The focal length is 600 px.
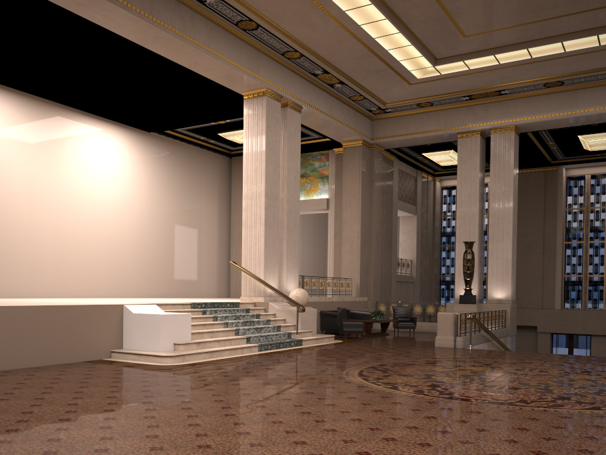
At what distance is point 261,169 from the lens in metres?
15.4

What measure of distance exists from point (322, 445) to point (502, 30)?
12.8m

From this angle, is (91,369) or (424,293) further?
(424,293)

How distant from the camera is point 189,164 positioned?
2140 cm

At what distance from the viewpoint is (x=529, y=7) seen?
13.7 metres

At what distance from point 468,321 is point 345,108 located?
817cm

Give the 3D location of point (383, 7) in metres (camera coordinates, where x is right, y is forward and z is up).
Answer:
(1.73, 13.60, 4.70)

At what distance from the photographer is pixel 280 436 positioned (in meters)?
4.93

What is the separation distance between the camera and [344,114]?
19205mm

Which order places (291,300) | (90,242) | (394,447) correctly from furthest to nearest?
1. (90,242)
2. (291,300)
3. (394,447)

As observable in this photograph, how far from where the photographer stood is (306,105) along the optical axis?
1715 centimetres

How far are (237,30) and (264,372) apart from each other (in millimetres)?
8677

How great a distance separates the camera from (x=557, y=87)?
17964 mm

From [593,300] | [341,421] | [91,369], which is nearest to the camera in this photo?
[341,421]

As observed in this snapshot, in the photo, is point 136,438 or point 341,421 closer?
point 136,438

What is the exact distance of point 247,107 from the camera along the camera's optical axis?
15.8 m

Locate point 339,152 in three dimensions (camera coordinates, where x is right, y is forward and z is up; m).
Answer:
(1.30, 21.69, 2.64)

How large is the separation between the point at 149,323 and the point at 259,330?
330 cm

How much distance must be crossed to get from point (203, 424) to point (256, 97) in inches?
457

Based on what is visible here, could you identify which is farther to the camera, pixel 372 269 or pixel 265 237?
pixel 372 269

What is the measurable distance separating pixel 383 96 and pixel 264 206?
6.22m

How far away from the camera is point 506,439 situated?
4996mm

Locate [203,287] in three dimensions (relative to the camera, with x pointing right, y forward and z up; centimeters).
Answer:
(-364, 2170, -219)
